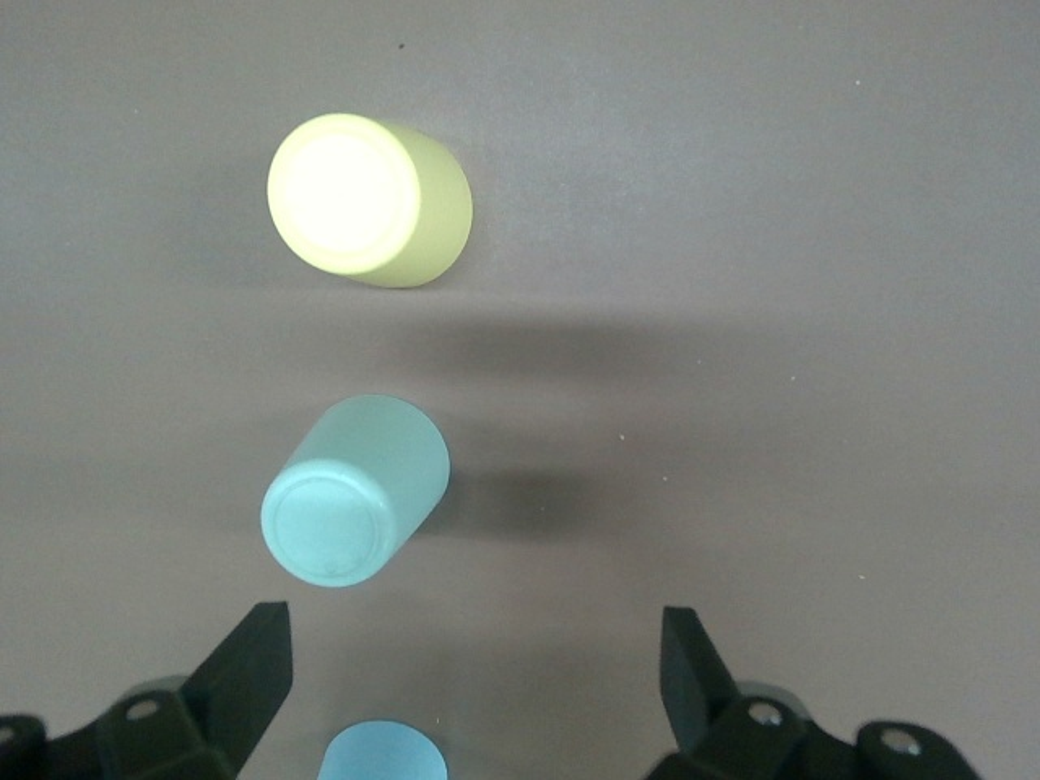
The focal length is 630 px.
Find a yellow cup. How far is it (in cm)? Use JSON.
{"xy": [369, 199], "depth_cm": 22.4}
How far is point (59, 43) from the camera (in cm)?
29.3
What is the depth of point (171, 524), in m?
0.347
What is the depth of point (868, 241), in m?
0.301
